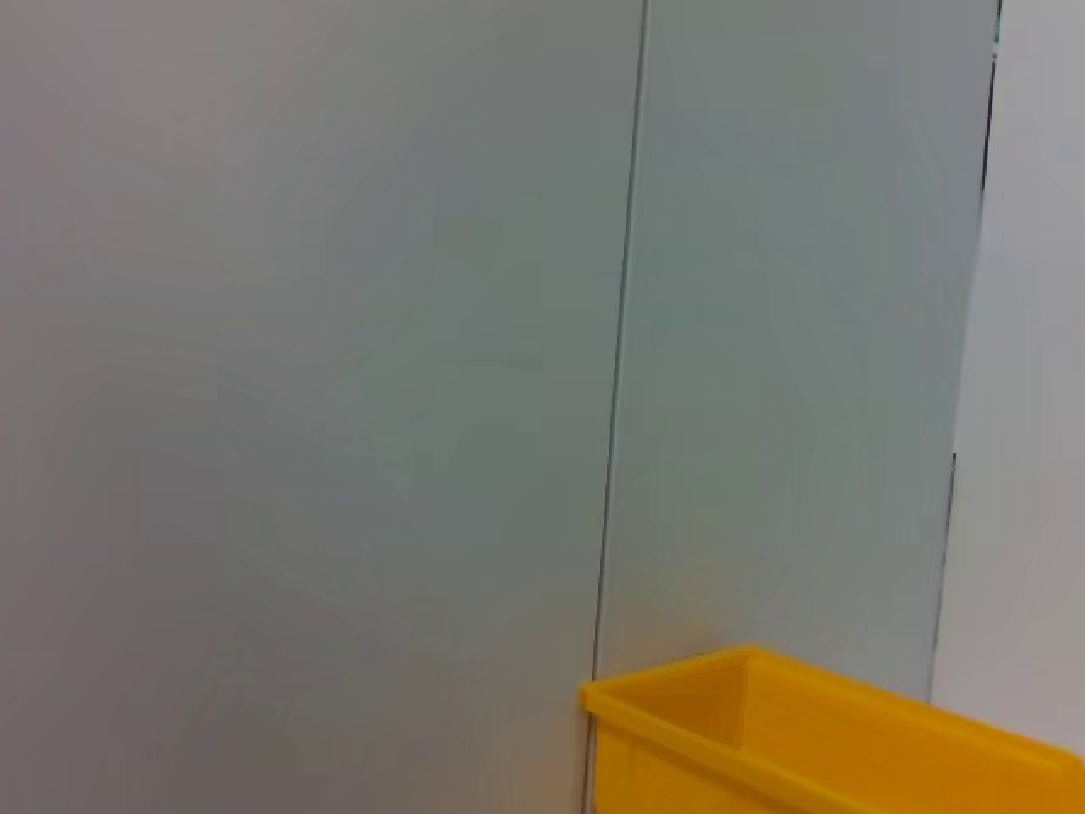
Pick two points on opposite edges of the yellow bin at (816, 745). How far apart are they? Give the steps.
Actual span: about 19.5 cm
Opposite edges: (592, 730), (1001, 730)
Span in the image = 1001 - 592 = 409 px
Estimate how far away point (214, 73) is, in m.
0.342
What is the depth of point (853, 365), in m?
0.660
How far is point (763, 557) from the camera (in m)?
0.611
